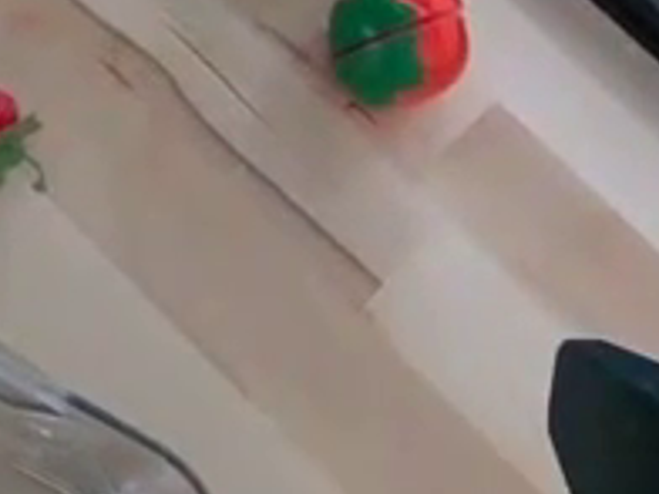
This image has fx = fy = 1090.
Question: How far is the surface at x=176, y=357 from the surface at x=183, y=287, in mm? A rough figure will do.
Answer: 22 millimeters

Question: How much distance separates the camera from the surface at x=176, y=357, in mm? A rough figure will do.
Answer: 333 millimeters

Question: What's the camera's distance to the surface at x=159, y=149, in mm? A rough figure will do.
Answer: 344 millimeters

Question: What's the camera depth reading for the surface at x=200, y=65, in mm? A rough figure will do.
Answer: 354 millimeters

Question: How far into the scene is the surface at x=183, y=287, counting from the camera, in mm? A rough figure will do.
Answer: 338 millimeters

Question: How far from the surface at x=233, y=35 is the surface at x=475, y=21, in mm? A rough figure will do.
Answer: 84 millimeters

